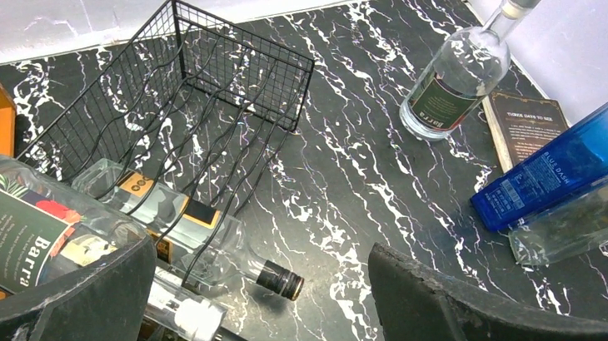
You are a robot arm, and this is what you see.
Question: If the gripper must move away from the wine bottle @ (x=108, y=183), should it shift left or right in this view?
Answer: right

Question: Reading the camera's view from left to right, is the gripper reached after the wine bottle @ (x=108, y=183)?
Answer: yes

Question: If the image is cropped to the columns between its left edge and the dark bottle cap @ (x=277, y=279)'s center, is the blue bottle @ (x=581, y=157)'s center inside the crop?
Answer: no

Question: Tearing strips off a print of this image starting at its top, which of the wine bottle @ (x=108, y=183) or the dark bottle cap @ (x=277, y=279) is torn away first?
Answer: the wine bottle

Question: Which of the blue bottle @ (x=581, y=157) or the dark bottle cap @ (x=277, y=279) would come nearer the other if slid rightward in the camera's view?
Answer: the dark bottle cap

